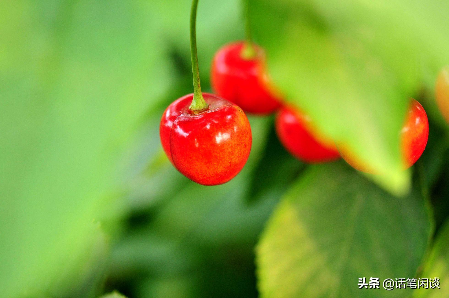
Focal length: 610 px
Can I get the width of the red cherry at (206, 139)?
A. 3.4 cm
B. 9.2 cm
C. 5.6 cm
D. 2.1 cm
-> D
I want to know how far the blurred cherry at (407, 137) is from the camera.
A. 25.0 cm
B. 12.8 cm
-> B
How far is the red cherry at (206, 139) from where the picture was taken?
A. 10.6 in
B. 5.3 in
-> B
